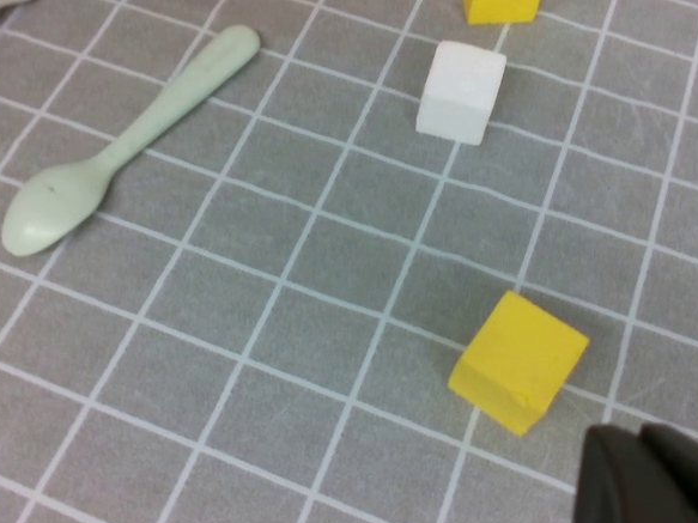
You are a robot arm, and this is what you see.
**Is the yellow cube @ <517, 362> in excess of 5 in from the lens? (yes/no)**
yes

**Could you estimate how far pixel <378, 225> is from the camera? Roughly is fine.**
Roughly 13 in.

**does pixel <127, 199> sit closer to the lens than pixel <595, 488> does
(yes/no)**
no

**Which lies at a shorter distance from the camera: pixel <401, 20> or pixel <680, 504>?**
That would be pixel <680, 504>.

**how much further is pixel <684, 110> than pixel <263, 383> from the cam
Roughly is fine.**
Close to 3 in.

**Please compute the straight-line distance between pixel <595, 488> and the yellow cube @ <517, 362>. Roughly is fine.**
I'd say 6 in.

